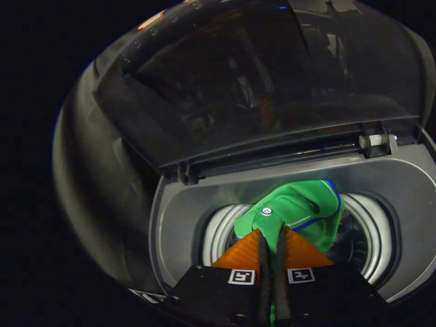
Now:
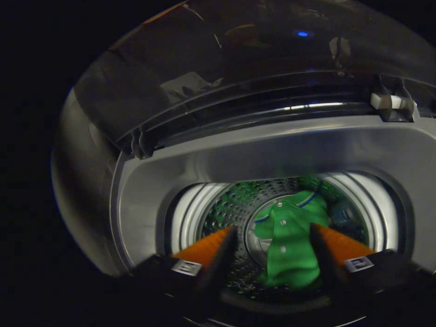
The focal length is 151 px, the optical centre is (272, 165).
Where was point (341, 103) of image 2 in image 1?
[337, 145]
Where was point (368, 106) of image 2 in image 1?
[357, 146]
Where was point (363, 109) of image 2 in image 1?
[353, 149]
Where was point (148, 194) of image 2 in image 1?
[186, 213]
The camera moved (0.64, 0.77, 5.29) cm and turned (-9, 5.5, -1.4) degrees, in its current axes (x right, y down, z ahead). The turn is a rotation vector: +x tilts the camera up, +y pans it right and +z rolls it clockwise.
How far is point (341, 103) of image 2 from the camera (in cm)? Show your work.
Same point in image 1: (337, 145)
Lens distortion: too large to triangulate
Depth ≈ 9.4 cm
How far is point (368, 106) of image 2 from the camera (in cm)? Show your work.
Same point in image 1: (357, 146)
Lens distortion: too large to triangulate
Depth ≈ 8.8 cm
